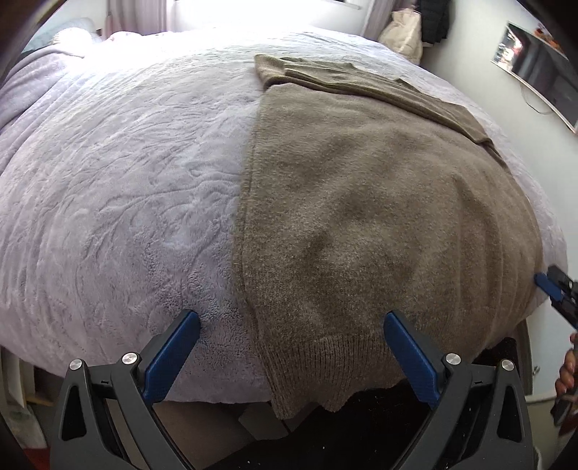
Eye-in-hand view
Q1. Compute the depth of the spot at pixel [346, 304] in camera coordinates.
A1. 10.7 centimetres.

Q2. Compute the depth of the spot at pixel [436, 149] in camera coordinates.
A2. 18.0 centimetres.

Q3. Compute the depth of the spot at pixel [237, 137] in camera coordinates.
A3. 16.7 centimetres.

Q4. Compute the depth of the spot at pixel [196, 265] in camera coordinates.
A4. 11.4 centimetres.

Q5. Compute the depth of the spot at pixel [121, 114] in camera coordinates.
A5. 19.9 centimetres.

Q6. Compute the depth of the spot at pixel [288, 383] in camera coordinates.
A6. 10.5 centimetres.

